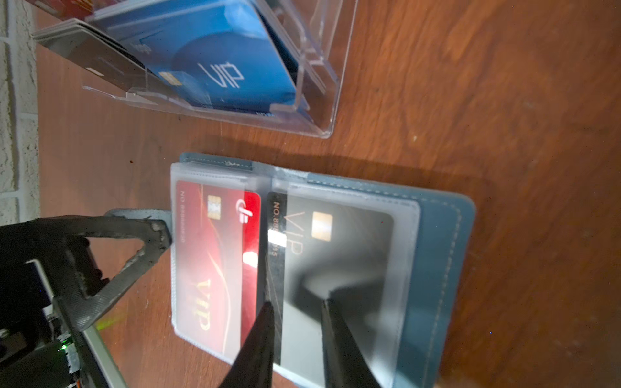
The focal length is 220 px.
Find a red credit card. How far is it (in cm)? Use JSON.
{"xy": [216, 220], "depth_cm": 11.0}
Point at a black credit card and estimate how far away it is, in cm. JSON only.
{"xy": [328, 241], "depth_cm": 8.9}
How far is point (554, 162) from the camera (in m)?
0.06
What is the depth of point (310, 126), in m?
0.09
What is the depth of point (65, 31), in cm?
11.0
